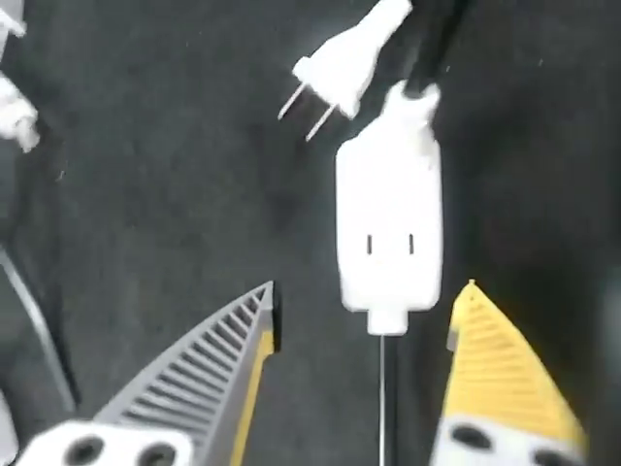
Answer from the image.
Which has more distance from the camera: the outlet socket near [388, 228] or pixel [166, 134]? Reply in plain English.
Pixel [166, 134], by depth.
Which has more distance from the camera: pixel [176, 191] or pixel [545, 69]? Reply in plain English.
Pixel [176, 191], by depth.
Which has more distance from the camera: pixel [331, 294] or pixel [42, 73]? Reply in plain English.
Pixel [42, 73], by depth.
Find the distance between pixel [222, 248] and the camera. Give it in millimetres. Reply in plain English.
Maybe 167 mm.
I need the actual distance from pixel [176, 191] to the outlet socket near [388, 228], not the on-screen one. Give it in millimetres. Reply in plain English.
Around 87 mm, point to point.
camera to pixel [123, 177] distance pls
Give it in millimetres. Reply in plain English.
175 mm from the camera.
